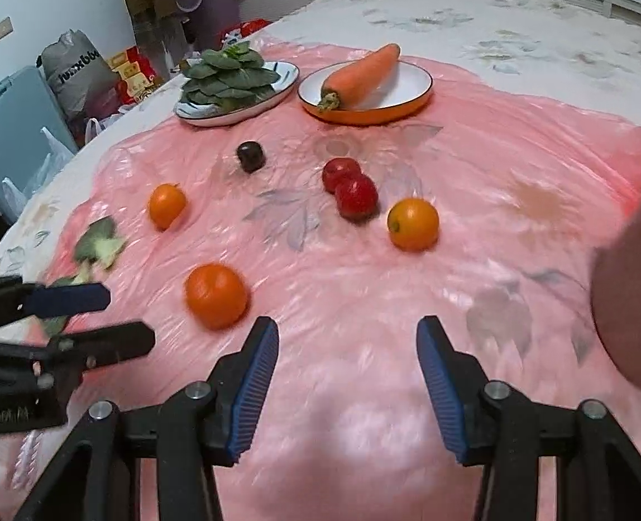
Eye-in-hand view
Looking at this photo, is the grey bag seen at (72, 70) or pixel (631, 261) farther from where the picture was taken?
The grey bag seen at (72, 70), by depth.
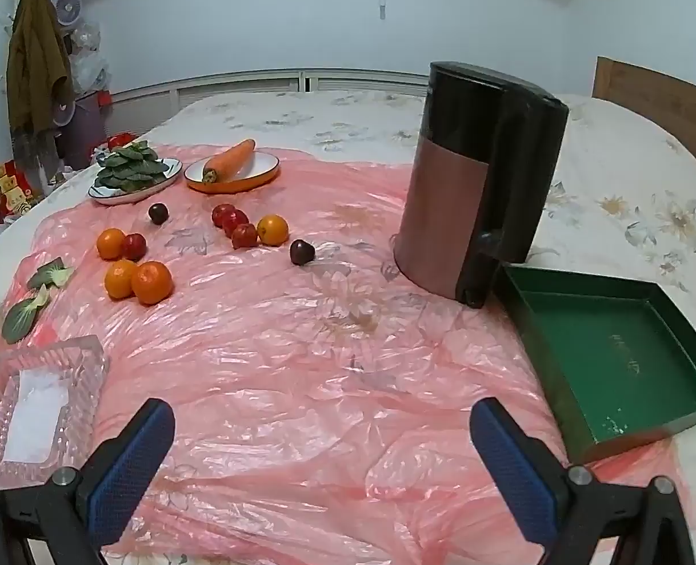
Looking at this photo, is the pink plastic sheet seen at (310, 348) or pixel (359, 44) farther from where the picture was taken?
Pixel (359, 44), by depth.
